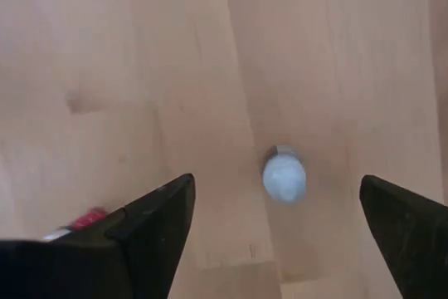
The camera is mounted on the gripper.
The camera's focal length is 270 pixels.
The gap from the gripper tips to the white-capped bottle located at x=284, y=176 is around 0.8 cm.
